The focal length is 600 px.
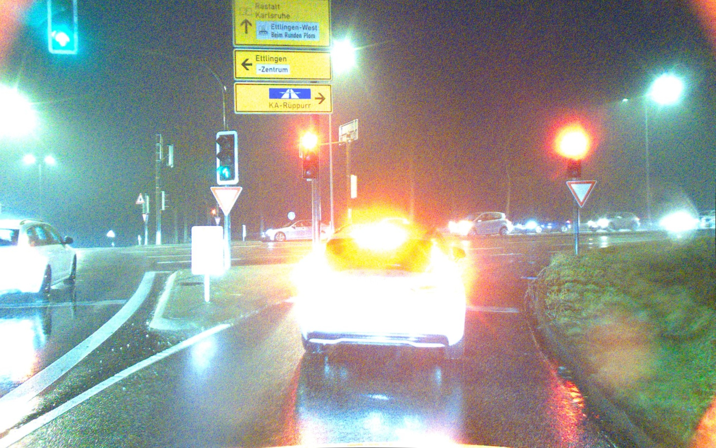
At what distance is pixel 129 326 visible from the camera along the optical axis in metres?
8.59

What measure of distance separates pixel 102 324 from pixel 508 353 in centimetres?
562

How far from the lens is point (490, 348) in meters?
7.27

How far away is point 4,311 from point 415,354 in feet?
24.5

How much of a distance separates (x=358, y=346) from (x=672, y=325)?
4.27m

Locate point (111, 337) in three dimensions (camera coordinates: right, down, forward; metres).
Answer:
(-3.25, 1.44, 7.76)

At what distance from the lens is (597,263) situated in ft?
53.2

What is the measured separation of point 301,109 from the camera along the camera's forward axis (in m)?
15.4

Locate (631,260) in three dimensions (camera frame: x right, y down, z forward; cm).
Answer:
(747, 105, 1682)

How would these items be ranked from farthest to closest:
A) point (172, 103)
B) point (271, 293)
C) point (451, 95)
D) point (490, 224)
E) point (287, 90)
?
point (451, 95) → point (490, 224) → point (287, 90) → point (271, 293) → point (172, 103)

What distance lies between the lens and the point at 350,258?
253 inches

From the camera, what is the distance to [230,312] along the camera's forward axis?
30.6 ft

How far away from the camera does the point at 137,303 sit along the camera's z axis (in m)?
10.8

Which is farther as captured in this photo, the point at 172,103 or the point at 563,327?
the point at 172,103

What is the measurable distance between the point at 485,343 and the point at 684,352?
2269mm

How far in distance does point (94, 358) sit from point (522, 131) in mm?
67282

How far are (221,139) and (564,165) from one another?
383 inches

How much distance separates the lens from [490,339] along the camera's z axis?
25.4 feet

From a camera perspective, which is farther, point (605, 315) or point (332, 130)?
point (332, 130)

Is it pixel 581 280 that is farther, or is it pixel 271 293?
pixel 581 280

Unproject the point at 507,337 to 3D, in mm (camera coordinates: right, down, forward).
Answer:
(1870, 1456, 7848)

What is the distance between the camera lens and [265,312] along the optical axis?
9.86 metres

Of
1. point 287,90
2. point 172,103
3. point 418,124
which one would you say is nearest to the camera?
point 172,103
